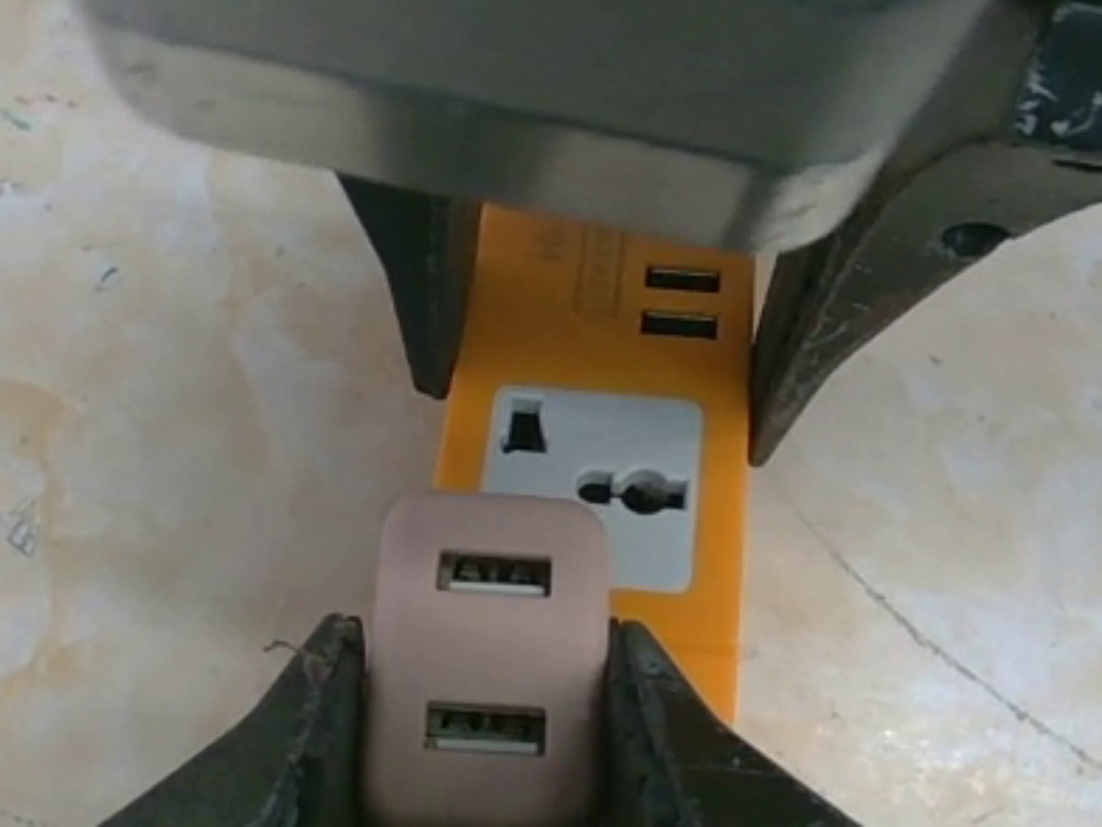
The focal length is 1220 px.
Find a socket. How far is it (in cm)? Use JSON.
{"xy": [597, 451], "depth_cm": 18.9}
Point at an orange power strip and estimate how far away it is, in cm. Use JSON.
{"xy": [597, 310], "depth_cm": 19.9}
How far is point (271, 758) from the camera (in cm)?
9.9
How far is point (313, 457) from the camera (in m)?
0.23
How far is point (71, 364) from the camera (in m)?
0.24
